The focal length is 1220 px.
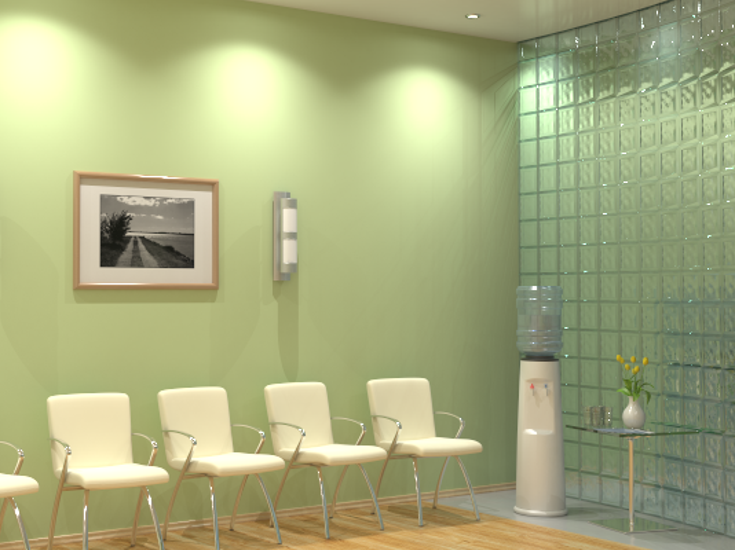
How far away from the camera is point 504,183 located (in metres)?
9.24

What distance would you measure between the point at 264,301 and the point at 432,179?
1685 millimetres

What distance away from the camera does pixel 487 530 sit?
7.65 metres

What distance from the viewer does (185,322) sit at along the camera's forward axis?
24.6 ft

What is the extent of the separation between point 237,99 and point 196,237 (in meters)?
0.94

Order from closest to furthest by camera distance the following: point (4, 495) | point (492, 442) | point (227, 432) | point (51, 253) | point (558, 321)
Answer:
1. point (4, 495)
2. point (51, 253)
3. point (227, 432)
4. point (558, 321)
5. point (492, 442)

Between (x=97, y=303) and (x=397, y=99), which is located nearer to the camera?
(x=97, y=303)

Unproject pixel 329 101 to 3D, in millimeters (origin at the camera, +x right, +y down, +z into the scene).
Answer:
(-257, -1175, 8233)

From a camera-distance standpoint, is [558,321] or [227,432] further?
[558,321]

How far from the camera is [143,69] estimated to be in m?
7.34

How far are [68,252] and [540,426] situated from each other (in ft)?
10.8

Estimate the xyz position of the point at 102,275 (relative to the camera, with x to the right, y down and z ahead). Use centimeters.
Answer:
(-157, 0, 715)

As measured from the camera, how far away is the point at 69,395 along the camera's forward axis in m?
6.84

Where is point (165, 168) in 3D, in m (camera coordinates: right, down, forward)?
(-1.24, -0.66, 7.43)

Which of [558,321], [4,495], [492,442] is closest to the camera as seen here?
[4,495]

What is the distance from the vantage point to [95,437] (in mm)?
6845

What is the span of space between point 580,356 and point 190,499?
9.85 ft

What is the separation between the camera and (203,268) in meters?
7.59

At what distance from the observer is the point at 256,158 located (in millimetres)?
7858

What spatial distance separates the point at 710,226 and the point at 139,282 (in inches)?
138

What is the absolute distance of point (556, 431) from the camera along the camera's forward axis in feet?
26.8

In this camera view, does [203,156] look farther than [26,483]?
Yes

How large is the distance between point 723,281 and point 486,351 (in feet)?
6.68
